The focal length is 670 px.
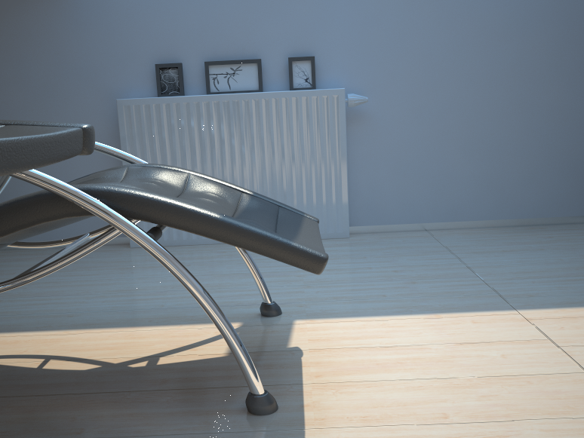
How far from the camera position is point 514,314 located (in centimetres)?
220

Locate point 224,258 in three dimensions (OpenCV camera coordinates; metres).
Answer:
(-0.33, 0.19, 3.28)

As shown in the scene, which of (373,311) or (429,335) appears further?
(373,311)

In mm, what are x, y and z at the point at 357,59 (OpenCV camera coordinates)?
(349, -852, 3614)

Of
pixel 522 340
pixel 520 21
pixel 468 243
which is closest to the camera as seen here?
pixel 522 340

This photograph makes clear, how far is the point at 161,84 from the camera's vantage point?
3588 mm

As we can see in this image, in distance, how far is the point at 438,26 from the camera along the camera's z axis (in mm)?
3588

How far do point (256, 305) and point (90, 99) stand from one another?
1.82m

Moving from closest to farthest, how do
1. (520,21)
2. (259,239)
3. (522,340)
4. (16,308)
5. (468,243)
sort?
(259,239) < (522,340) < (16,308) < (468,243) < (520,21)

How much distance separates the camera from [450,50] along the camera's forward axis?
3.61m

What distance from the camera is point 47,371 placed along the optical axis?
189cm

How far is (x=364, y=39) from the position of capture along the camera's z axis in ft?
11.8

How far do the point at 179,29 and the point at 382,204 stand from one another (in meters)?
1.45

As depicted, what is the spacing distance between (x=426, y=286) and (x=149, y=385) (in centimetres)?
125

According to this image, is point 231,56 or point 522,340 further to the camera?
point 231,56

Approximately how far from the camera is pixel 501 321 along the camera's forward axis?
2143 mm

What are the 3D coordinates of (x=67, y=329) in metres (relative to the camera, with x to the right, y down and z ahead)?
(-0.77, 0.38, 2.27)

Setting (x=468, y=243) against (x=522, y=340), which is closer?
(x=522, y=340)

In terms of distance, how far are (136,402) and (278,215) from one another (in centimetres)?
70

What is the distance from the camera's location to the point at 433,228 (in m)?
3.76

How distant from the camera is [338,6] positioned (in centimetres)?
357

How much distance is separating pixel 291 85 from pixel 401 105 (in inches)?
23.8

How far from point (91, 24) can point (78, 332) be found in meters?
1.98
